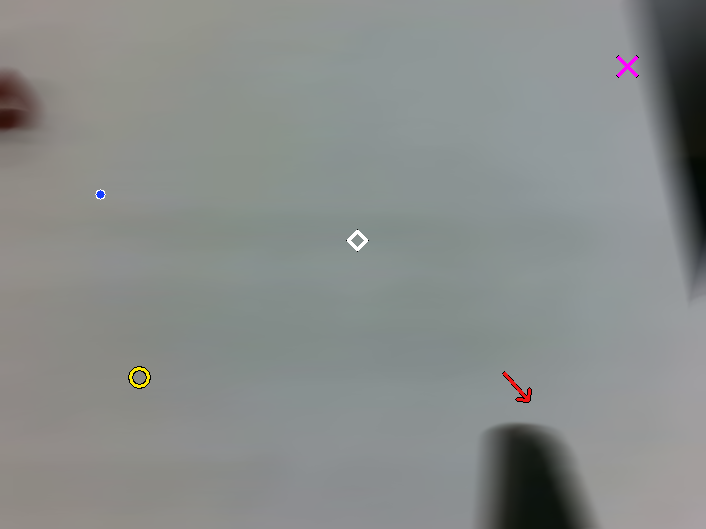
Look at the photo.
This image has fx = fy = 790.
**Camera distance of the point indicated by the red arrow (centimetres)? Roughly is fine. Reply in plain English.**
The point indicated by the red arrow is at a depth of 49 cm.

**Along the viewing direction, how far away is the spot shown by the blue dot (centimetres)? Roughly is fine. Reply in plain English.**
In camera coordinates, the spot shown by the blue dot has a depth of 56 cm.

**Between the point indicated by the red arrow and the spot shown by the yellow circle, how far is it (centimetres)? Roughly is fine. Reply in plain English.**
The point indicated by the red arrow lies at a distance from the spot shown by the yellow circle of about 24 cm.

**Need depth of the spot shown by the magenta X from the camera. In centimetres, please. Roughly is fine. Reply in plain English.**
From the look of it, the spot shown by the magenta X is 62 cm from the camera.

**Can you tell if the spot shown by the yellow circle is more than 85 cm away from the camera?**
No.

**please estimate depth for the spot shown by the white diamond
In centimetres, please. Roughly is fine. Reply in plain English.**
The camera is separated from the spot shown by the white diamond by 54 cm.

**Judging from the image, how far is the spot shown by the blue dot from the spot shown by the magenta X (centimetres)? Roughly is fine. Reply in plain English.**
Measured in 3D, the distance from the spot shown by the blue dot to the spot shown by the magenta X is 41 cm.

